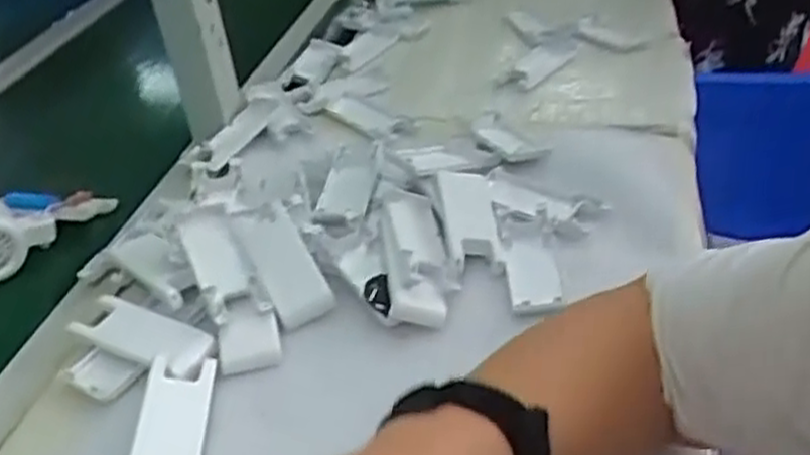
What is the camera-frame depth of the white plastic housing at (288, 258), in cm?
57.0
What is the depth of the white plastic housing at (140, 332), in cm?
53.5
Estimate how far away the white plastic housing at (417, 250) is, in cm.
58.0
